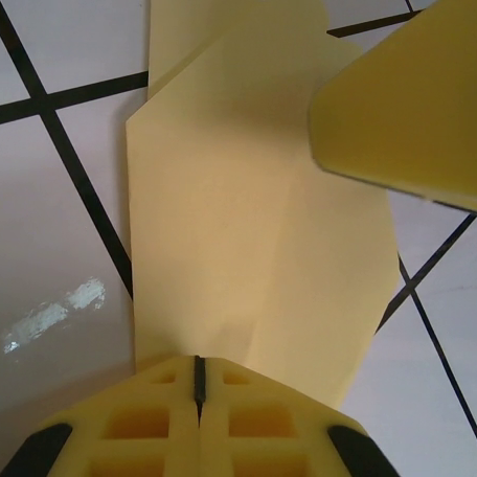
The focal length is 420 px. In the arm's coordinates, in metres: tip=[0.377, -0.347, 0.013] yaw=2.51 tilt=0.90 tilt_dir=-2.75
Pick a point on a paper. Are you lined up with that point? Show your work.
Paper: at (248, 236)
Where the gripper would land, going straight down: (185, 377)
Gap right in the picture ≈ 0.020 m
Gap up in the picture ≈ 0.037 m
Picture right, in the arm's axes = (cos(yaw), sin(yaw)) = (cos(2.51), sin(2.51)) = (-0.807, 0.590)
Picture up, in the arm's axes = (-sin(yaw), cos(yaw)) = (-0.590, -0.807)
Move = gap right × picture right + gap up × picture up = 0.020 × (-0.807, 0.590) + 0.037 × (-0.590, -0.807) = (-0.038, -0.018) m
Target = tip + move = (0.377, -0.347) + (-0.038, -0.018) = (0.339, -0.365) m
Length of the move = √((-0.038)² + (-0.018)²) = 0.042 m
Lined up (within 0.02 m)? 0.042 ≥ 0.02, so no
